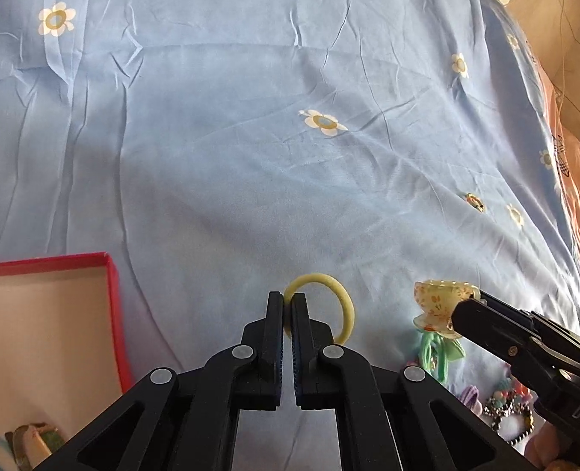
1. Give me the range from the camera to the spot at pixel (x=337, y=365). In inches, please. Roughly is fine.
About 3 in
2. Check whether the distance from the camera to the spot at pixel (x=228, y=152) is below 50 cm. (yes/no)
Yes
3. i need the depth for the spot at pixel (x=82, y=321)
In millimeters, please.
About 112 mm
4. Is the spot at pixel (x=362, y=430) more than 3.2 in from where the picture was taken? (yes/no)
No
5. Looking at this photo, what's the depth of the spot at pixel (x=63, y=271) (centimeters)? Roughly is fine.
About 12 cm
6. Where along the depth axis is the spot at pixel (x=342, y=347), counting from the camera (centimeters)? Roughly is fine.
About 8 cm
